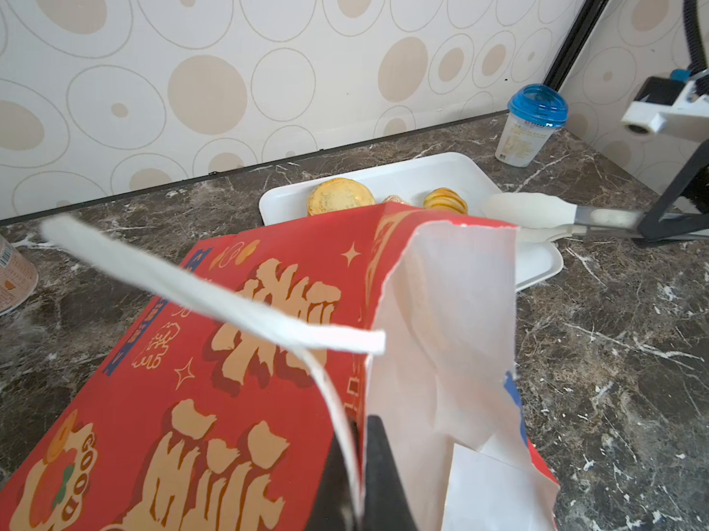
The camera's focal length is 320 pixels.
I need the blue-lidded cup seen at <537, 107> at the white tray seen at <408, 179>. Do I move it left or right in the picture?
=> left
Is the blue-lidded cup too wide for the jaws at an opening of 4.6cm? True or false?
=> true
